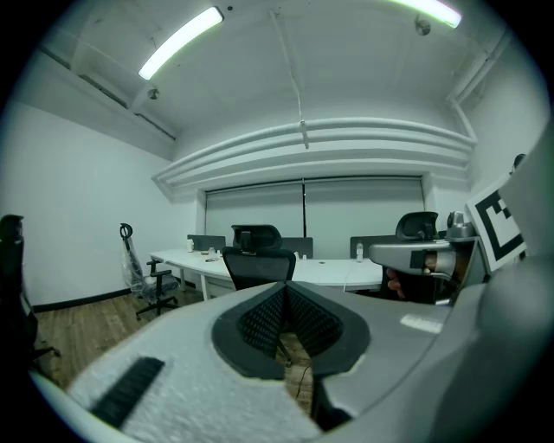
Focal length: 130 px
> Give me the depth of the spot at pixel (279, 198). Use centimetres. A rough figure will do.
Roughly 178 cm.
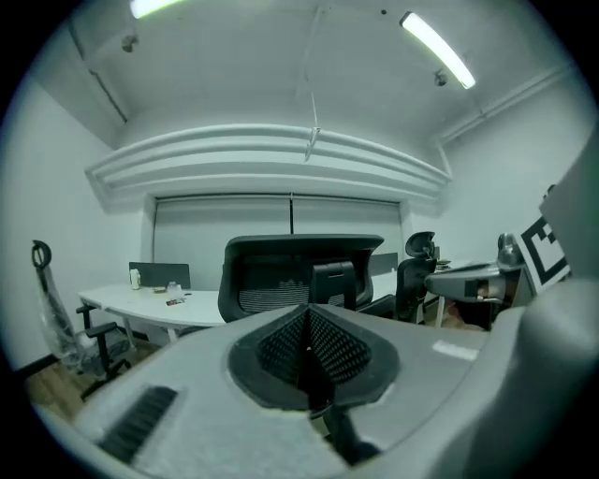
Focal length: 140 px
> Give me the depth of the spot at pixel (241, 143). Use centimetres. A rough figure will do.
Roughly 100 cm.
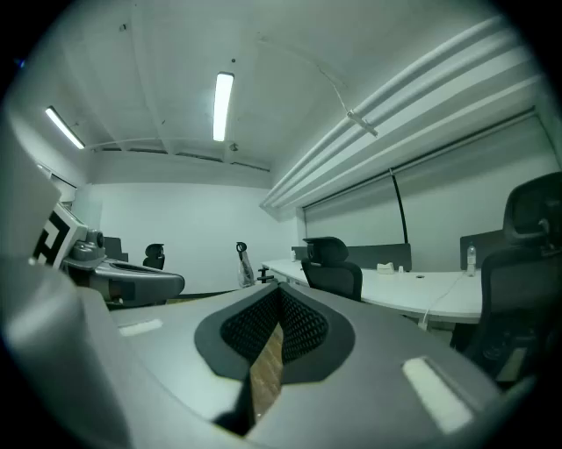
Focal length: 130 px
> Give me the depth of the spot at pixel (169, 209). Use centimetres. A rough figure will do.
Roughly 221 cm.
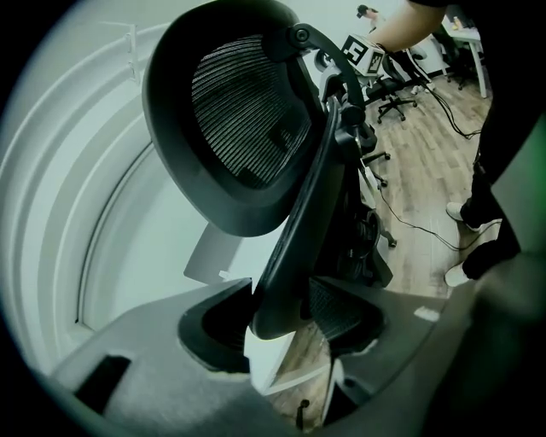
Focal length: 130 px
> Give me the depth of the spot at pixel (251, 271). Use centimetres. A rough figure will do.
Roughly 64 cm.
